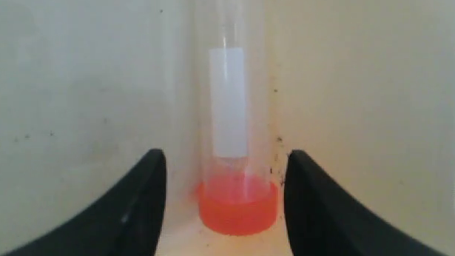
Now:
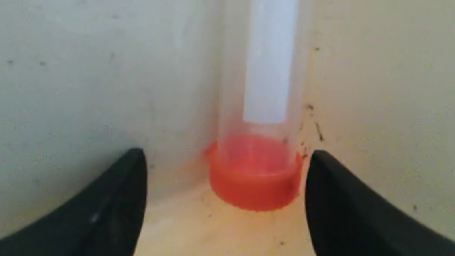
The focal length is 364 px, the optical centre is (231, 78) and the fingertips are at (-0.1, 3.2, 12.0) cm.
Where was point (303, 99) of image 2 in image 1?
[271, 133]
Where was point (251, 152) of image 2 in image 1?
[234, 182]
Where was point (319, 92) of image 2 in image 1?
[283, 125]
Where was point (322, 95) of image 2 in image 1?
[287, 126]
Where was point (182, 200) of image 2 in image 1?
[181, 231]
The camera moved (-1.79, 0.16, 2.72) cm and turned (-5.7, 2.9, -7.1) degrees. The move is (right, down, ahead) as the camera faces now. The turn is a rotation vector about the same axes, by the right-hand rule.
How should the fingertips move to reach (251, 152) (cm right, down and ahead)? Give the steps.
Same point in image 1: (234, 182)
Lens distortion: small
Corrected for the turn = (234, 182) rotated by (5.7, -2.9, 7.1) degrees = (205, 142)
Parallax in x = 205 - 251 = -46 px
Pixels from centre = 205 - 231 = -26 px
Depth = (focal length × move right - pixels from centre × move ahead) / parallax = (364 × (-1.79) - (-26) × 2.72) / (-46) = (-651.56 - (-70.72)) / (-46) = -580.84 / (-46) = 12.6 cm
Right of the camera = (x - centre x) × depth / focal length = (251 - 231) × 12.6 / 364 = 0.7 cm
Down from the camera = (y - centre y) × depth / focal length = (152 - 78) × 12.6 / 364 = 2.6 cm
Offset = (right, down, depth) - fingertips = (0.7, 2.6, 12.6) - (-0.1, 3.2, 12.0) = (0.8, -0.6, 0.6) cm
If I closed now, would that point be between the fingertips? maybe
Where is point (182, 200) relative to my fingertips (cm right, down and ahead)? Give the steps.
Same point in image 1: (181, 231)
Lens distortion: small
Corrected for the turn = (181, 231) rotated by (5.7, -2.9, 7.1) degrees = (148, 183)
Parallax in x = 148 - 182 = -34 px
Pixels from centre = 148 - 231 = -83 px
Depth = (focal length × move right - pixels from centre × move ahead) / parallax = (364 × (-1.79) - (-83) × 2.72) / (-34) = (-651.56 - (-225.76)) / (-34) = -425.8 / (-34) = 12.5 cm
Right of the camera = (x - centre x) × depth / focal length = (182 - 231) × 12.5 / 364 = -1.7 cm
Down from the camera = (y - centre y) × depth / focal length = (200 - 78) × 12.5 / 364 = 4.2 cm
Offset = (right, down, depth) - fingertips = (-1.7, 4.2, 12.5) - (-0.1, 3.2, 12.0) = (-1.6, 1.0, 0.5) cm
If I closed now, would that point be between the fingertips? maybe
